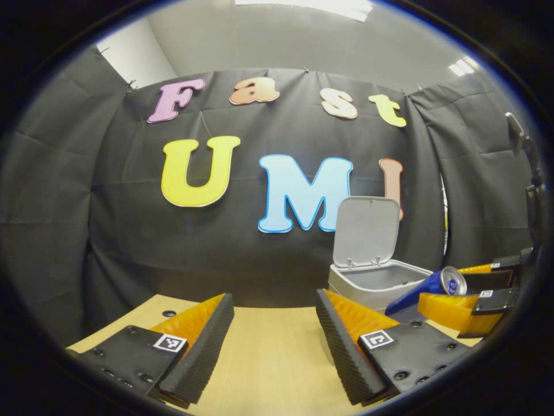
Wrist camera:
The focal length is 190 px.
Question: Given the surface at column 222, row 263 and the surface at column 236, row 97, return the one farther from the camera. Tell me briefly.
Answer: The surface at column 236, row 97 lies farther out.

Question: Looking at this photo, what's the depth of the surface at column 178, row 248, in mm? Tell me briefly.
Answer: That's 700 millimetres.

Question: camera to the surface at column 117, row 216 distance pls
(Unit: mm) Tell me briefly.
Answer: Maybe 680 millimetres.

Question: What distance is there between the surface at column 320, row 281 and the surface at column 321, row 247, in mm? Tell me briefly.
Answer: I'd say 176 millimetres.

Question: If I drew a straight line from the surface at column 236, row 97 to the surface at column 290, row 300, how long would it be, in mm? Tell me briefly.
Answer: Straight line: 1204 millimetres.

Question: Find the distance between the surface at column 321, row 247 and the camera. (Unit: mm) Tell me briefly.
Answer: 747 millimetres from the camera.

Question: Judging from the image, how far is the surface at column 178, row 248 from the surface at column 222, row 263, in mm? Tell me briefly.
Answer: roughly 210 millimetres

